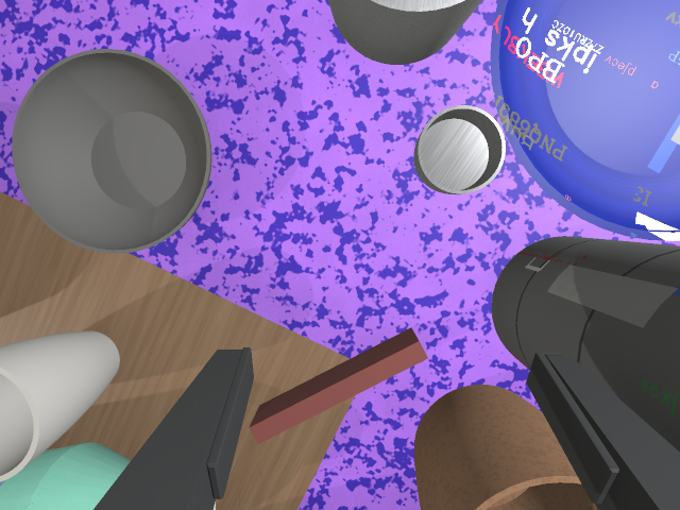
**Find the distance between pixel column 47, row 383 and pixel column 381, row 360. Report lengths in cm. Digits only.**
13

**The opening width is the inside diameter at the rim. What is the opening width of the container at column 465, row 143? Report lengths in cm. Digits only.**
3

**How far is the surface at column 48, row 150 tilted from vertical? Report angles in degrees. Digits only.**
39

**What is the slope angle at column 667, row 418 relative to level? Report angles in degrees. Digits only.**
90

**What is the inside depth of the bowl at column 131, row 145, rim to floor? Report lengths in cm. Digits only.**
2

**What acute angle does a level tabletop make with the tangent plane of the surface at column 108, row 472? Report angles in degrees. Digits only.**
89

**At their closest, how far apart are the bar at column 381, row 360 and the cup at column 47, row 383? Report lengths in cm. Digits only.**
7

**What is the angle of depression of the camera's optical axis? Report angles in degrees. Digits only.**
84

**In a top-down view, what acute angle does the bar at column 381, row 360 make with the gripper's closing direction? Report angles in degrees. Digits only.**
29

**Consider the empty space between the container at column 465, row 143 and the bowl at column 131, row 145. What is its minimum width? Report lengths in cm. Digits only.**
9

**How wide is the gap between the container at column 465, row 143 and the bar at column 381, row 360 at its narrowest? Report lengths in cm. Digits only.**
7

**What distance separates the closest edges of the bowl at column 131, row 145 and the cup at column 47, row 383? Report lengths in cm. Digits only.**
4

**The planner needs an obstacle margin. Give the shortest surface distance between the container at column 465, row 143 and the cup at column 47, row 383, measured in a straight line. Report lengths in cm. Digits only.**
17

